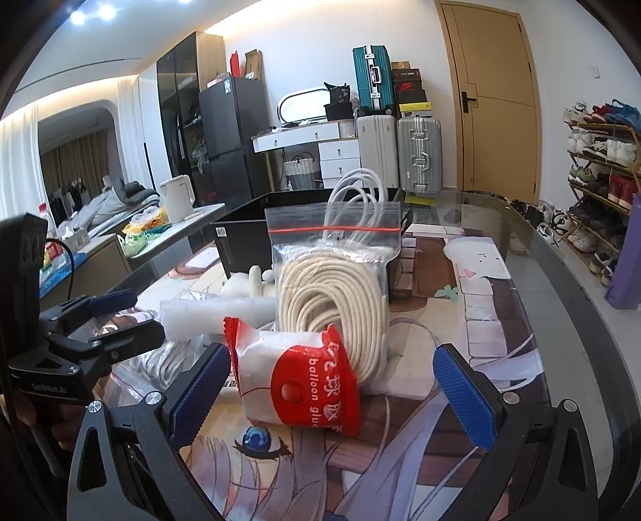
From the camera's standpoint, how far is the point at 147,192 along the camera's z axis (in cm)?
154.0

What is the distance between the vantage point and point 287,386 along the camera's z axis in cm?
10.7

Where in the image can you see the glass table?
(533, 281)

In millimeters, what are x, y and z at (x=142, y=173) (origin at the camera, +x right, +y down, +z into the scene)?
(-2670, -1462, 2436)

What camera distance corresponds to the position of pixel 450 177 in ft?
6.763

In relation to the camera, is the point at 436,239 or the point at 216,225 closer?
the point at 216,225

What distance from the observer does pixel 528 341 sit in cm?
14.1

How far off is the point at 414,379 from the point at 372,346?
4.5 cm

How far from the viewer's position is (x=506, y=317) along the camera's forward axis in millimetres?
168

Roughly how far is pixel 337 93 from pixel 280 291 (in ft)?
6.871

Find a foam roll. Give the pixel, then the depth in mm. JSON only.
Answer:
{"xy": [216, 309], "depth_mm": 150}

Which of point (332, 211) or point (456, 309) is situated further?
point (456, 309)

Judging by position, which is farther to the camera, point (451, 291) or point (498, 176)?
point (498, 176)

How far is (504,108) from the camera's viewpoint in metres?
1.455

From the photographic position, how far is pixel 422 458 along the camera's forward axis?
0.308ft

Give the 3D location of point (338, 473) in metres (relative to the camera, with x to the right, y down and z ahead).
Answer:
(0.003, 0.097, 0.093)

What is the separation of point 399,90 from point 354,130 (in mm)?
530

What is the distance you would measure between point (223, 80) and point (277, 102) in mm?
659

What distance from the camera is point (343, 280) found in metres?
0.130
